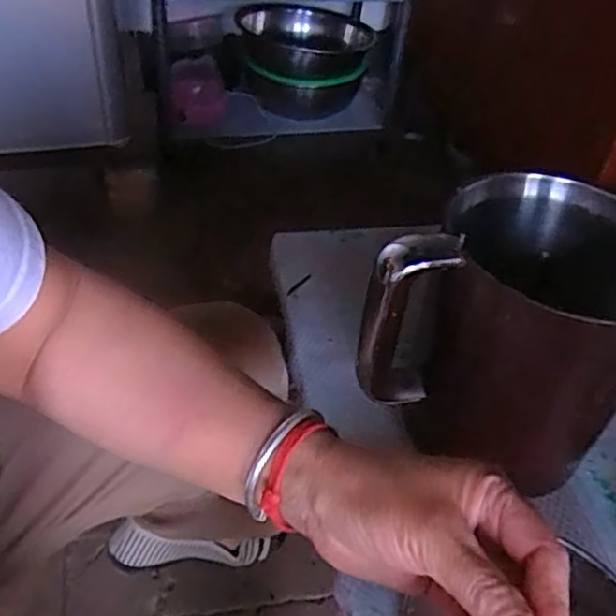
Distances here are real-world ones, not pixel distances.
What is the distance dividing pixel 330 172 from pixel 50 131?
0.697 meters

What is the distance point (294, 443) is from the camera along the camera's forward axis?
1.114ft

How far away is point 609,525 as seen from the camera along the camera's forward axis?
21.79 inches

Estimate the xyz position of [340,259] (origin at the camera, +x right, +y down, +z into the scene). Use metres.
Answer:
(0.036, -0.057, 0.732)

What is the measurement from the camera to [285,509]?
350mm

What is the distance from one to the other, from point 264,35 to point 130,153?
0.469 meters

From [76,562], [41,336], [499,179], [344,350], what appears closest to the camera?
[41,336]

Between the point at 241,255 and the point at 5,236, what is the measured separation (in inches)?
42.79

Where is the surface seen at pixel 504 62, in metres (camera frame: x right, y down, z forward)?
(0.579, -0.728, 1.837)

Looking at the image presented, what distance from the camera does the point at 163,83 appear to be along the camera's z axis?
58.41 inches

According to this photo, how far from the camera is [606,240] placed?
1.731ft

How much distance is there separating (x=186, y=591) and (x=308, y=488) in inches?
25.38

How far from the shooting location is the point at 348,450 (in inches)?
13.29

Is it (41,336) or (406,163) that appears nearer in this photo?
(41,336)

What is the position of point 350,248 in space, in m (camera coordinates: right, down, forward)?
(0.049, -0.072, 0.749)

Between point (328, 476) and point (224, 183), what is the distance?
125.0cm

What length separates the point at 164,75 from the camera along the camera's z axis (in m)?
1.469

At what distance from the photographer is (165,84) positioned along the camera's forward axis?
4.861 feet

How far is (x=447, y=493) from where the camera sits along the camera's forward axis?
1.014ft

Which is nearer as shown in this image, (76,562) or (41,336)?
(41,336)

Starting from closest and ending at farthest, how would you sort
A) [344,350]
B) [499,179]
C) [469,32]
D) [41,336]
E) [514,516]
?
[514,516] → [41,336] → [499,179] → [344,350] → [469,32]

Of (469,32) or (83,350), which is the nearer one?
(83,350)

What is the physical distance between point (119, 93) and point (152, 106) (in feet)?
1.095
